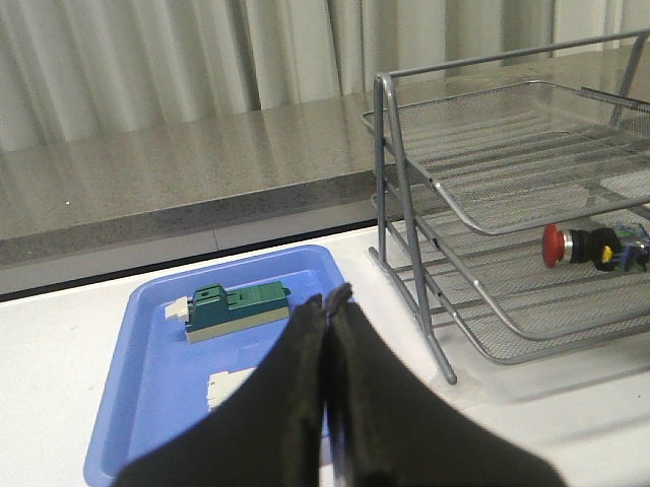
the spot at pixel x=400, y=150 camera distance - 46cm
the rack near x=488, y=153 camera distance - 56cm
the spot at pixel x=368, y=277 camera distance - 65cm
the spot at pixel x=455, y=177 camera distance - 53cm
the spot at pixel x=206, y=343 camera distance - 57cm
